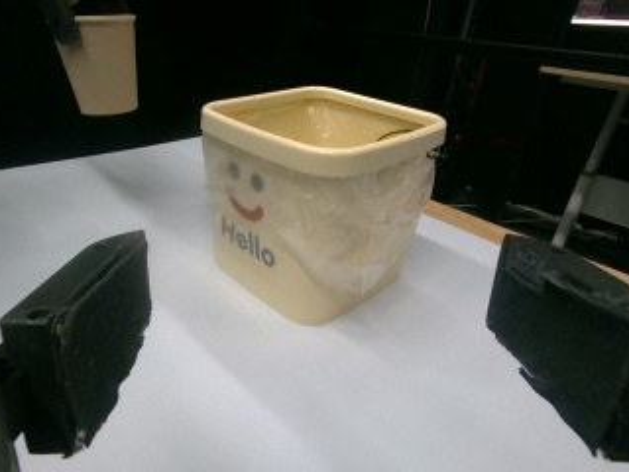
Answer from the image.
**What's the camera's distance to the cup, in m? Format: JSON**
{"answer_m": 0.356}

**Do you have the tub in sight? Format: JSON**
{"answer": true}

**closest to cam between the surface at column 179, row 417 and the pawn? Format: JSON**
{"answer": null}

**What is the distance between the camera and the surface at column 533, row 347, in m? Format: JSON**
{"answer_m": 0.086}

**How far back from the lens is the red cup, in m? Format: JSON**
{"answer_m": null}

